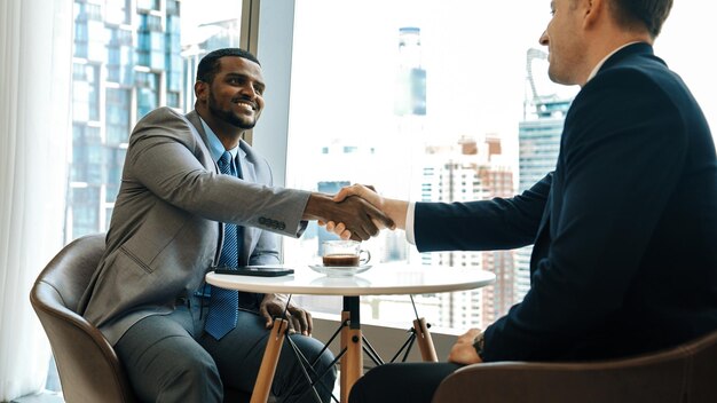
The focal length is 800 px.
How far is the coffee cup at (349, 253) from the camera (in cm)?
218.0
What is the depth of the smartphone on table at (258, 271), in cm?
214.5
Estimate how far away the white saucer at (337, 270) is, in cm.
211.1
